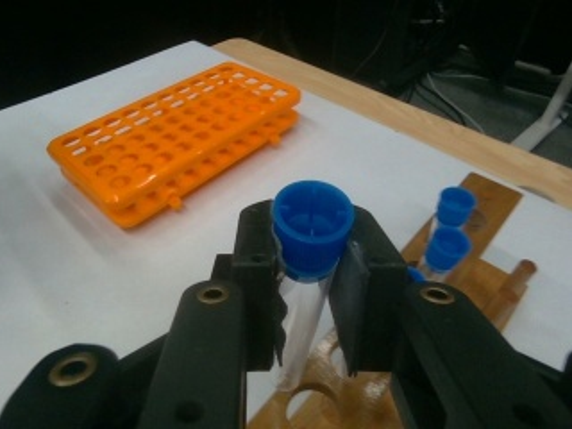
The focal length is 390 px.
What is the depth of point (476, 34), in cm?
174.9
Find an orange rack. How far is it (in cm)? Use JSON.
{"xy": [145, 154], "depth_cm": 35.2}
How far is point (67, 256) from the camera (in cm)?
33.2
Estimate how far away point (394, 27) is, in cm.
147.1
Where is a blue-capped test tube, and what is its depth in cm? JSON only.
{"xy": [313, 210], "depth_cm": 9.4}
